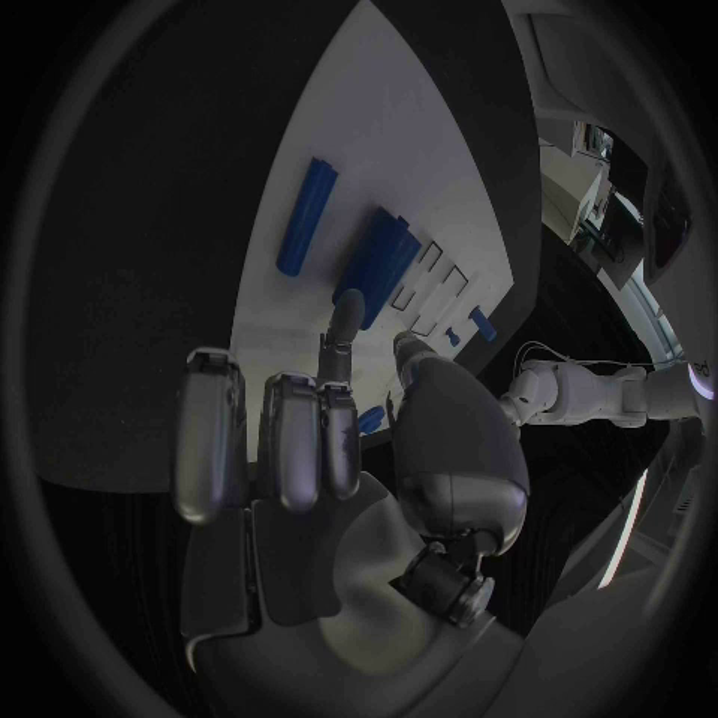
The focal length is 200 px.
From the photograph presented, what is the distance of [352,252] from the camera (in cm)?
13.0

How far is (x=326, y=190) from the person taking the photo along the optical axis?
0.274 feet

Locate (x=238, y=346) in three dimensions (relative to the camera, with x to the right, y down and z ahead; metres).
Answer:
(-0.075, -0.006, 0.119)

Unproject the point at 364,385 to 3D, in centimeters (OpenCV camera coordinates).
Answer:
(1.3, 2.7, 25.2)

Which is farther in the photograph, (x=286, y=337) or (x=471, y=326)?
(x=471, y=326)

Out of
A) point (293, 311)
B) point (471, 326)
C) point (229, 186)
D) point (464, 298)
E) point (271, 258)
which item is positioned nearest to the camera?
point (229, 186)

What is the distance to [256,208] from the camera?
0.288ft

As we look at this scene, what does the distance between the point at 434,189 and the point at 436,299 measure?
0.082m

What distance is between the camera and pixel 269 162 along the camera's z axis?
0.251ft

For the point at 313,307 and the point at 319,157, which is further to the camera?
the point at 313,307

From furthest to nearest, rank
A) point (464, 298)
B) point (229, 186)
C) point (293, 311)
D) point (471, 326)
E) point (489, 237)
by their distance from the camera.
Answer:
point (471, 326)
point (464, 298)
point (489, 237)
point (293, 311)
point (229, 186)

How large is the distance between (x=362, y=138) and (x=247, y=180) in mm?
63

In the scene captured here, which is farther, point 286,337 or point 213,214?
point 286,337

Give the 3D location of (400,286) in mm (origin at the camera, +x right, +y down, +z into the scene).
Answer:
(38, -47, 158)

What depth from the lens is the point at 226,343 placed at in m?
0.130

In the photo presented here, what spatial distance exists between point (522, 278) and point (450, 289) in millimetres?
293

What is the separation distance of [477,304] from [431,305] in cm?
13.2

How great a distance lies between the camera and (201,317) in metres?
0.109

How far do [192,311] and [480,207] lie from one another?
9.81 inches

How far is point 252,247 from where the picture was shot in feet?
0.316

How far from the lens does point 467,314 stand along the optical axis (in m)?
0.262

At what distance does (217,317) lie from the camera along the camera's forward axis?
116 mm

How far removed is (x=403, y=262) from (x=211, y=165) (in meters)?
0.111
